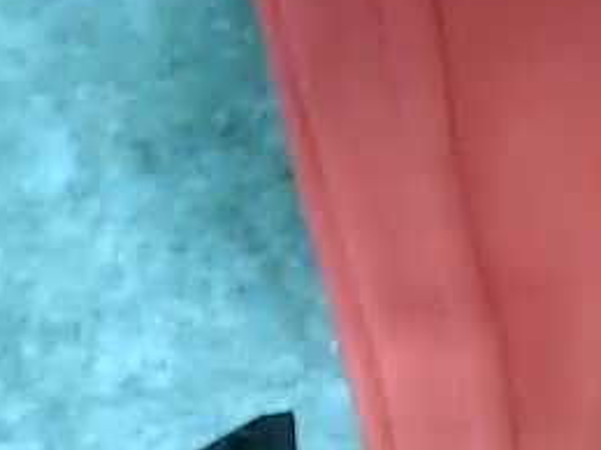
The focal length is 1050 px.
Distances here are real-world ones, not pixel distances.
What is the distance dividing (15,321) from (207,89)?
0.127ft

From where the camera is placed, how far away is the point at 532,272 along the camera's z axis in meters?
0.123

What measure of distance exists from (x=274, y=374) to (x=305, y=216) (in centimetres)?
2.3

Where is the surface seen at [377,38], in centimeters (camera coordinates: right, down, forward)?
(0.8, -2.1, 11.6)

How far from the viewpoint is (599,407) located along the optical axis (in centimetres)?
13.0

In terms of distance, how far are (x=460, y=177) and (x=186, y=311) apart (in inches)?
1.50

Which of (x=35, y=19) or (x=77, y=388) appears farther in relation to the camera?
(x=77, y=388)

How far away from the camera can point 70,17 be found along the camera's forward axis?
0.377 ft

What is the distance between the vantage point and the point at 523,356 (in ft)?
0.421

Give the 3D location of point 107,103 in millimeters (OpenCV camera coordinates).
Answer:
(-21, -14, 119)

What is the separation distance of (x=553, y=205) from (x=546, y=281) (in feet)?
0.033

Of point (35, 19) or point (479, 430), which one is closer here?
point (35, 19)

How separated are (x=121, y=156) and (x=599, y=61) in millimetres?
54

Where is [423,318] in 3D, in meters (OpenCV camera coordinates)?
(0.015, 0.012, 0.129)

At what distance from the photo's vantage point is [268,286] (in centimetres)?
13.0

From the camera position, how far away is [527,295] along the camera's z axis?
12.5cm

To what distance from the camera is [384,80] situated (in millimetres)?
118

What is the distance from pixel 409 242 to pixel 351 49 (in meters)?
0.024

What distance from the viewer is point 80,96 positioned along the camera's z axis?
0.390 ft

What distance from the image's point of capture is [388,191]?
0.123m
